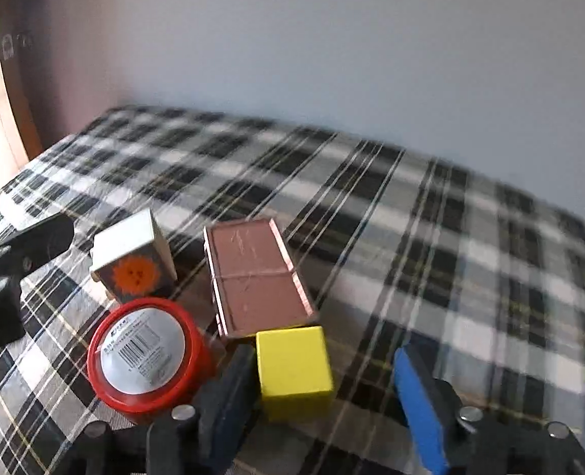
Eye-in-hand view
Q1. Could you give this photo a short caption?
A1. Small objects on a checkered cloth

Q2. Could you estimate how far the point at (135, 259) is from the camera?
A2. Around 142 millimetres.

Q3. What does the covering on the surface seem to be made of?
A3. Woven fabric

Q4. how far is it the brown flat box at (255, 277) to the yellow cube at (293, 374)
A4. Around 57 millimetres.

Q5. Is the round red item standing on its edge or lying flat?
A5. Standing on its edge

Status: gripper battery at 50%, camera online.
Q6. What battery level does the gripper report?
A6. 50%

